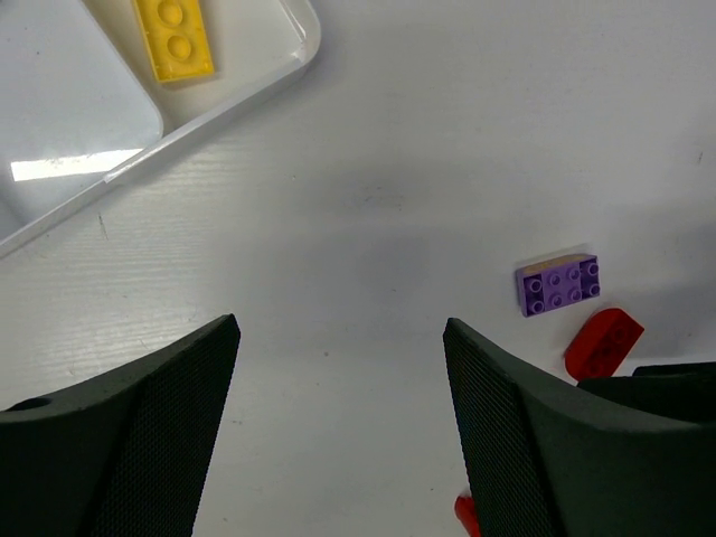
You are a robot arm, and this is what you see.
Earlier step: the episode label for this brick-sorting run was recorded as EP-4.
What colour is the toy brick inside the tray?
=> The toy brick inside the tray is yellow.
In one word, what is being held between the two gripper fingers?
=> Nothing
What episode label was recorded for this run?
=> The recorded episode label was EP-4.
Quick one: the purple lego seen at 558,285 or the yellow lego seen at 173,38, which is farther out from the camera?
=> The purple lego is deeper.
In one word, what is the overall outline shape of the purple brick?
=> Rectangular
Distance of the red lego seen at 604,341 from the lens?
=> About 32.8 centimetres from the camera.
